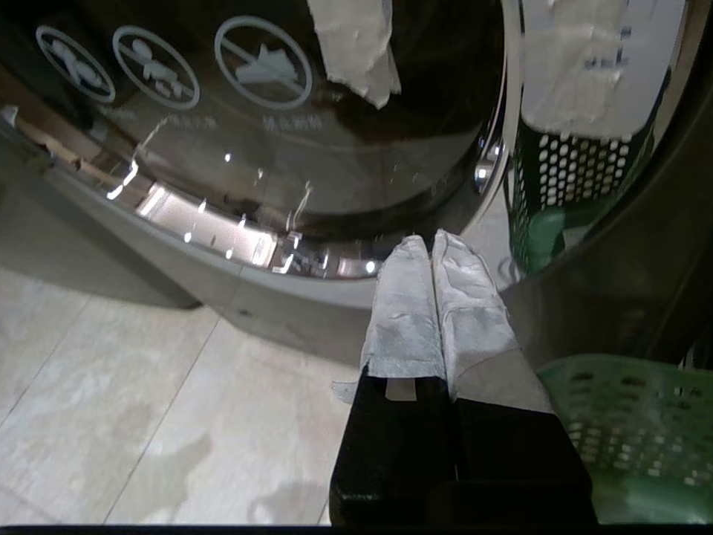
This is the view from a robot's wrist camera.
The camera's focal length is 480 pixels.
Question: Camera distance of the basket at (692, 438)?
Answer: Estimated at 0.431 m.

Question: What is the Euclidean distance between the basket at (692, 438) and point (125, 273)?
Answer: The distance is about 0.833 m.

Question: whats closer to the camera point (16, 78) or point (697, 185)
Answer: Point (697, 185) sits closer.

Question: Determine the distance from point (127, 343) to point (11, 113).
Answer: About 0.650 m, straight-line.

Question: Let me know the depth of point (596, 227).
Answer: Its depth is about 0.280 m.

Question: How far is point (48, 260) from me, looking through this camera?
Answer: 0.912 m from the camera.

